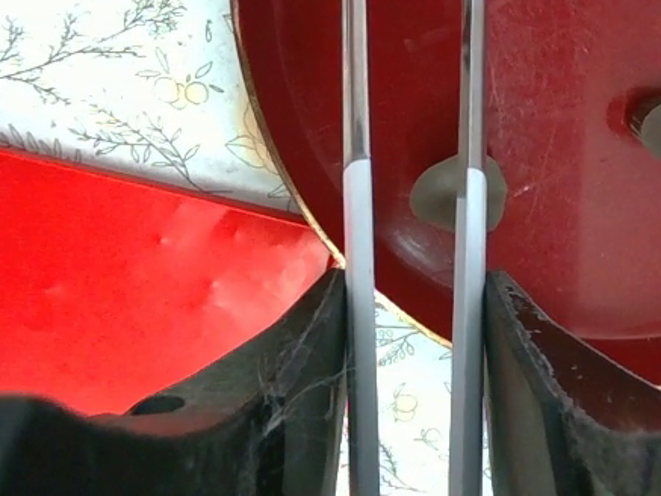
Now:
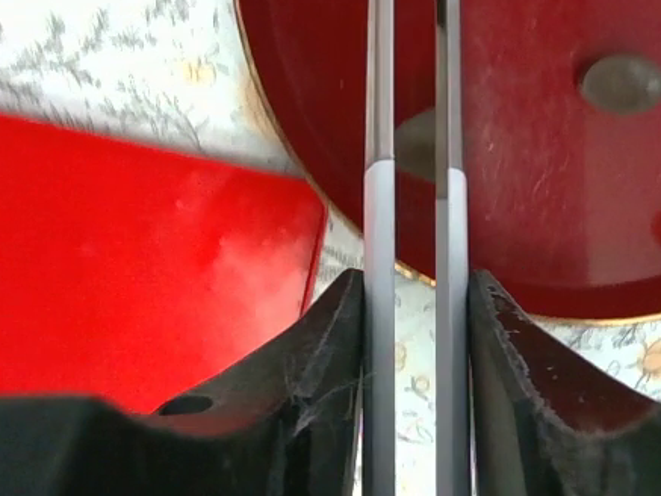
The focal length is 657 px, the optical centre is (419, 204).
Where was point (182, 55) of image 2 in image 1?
[168, 71]
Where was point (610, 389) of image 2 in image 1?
on the gripper
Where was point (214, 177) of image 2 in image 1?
[205, 212]
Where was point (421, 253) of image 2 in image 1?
[441, 314]
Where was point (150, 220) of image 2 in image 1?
[131, 259]
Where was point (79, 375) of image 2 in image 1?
hidden
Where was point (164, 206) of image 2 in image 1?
[147, 244]
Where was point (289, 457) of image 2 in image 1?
on the gripper
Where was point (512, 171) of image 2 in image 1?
[547, 216]
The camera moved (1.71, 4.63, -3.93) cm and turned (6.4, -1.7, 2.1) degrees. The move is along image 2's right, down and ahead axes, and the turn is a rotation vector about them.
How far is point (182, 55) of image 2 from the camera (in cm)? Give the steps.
Match in image 1: (168, 71)
Lens distortion: small
Corrected for the turn = (168, 71) rotated by (-6.4, 1.7, -2.1) degrees = (190, 156)
Parallax in y = 156 - 55 = 101 px
Pixels from centre = 156 - 204 = -48 px
Depth = (focal length × move down - pixels from centre × move ahead) / parallax = (657 × 4.63 - (-48) × (-3.93)) / 101 = (3041.91 - 188.64) / 101 = 2853.27 / 101 = 28.3 cm
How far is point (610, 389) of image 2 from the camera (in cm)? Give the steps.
Match in image 1: it moves with the camera, so can't triangulate
Estimated depth ≈ 8.0 cm
